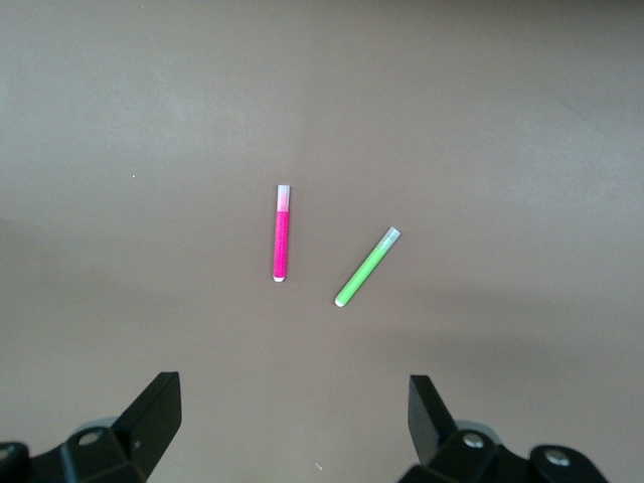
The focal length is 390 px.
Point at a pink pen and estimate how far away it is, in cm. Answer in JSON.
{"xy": [283, 190], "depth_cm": 52.8}
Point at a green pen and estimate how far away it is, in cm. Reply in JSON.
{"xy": [392, 235], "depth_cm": 53.0}
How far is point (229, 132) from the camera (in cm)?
52.6
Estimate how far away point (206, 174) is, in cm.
53.5
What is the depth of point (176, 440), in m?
0.595
